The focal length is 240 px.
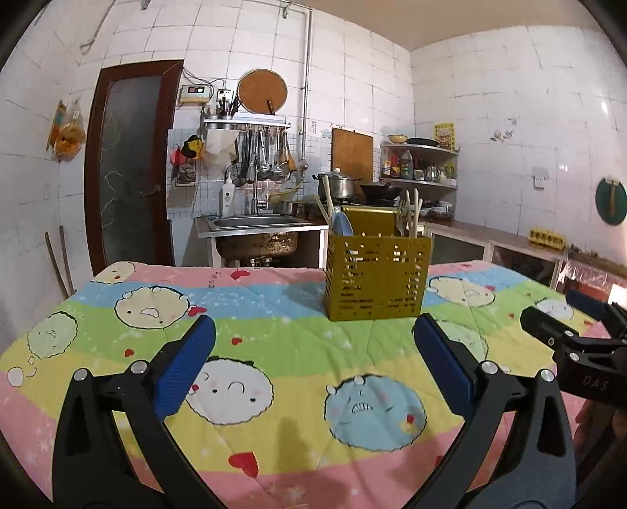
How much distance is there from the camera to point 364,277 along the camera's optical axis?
0.341 meters

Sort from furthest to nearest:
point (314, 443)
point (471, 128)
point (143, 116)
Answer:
point (471, 128) → point (143, 116) → point (314, 443)

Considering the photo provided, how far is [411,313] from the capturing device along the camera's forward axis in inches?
14.20

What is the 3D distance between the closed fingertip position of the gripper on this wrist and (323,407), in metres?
0.128

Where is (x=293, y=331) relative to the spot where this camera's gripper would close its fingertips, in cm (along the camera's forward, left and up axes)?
(18.5, 2.7, -7.6)

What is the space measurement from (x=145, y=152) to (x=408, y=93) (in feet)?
8.405

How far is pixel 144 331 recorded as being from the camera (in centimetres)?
26.0

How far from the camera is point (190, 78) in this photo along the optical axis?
1.173 meters

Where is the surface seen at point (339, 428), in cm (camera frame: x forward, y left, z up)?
(16.6, -2.2, -15.4)

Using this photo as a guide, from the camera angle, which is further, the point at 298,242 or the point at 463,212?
the point at 463,212

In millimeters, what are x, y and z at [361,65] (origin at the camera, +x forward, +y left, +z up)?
(1768, -452, 1727)

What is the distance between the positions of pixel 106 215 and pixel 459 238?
239.1cm

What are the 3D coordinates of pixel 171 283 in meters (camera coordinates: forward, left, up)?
(0.416, 0.279, -0.068)

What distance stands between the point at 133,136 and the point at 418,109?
2659 mm

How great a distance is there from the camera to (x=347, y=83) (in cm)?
175.1

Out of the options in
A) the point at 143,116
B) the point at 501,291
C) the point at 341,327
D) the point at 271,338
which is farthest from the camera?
the point at 143,116

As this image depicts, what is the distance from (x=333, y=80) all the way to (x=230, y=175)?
1.195 metres

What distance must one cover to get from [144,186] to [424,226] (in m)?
2.002

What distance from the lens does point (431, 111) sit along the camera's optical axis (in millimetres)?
2011

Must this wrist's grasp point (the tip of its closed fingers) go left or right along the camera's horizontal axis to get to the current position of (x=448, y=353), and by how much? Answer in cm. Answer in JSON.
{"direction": "right", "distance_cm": 5.2}

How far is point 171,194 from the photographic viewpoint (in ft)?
4.409

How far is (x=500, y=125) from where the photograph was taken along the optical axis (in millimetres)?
1403

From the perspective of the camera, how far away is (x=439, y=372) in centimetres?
7.9

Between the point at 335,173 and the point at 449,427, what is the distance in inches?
58.35

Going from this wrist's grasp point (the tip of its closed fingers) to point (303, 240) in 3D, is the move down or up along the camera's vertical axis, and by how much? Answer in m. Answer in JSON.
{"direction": "up", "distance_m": 0.087}

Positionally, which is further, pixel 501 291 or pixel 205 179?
pixel 205 179

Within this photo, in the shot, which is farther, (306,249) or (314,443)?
(306,249)
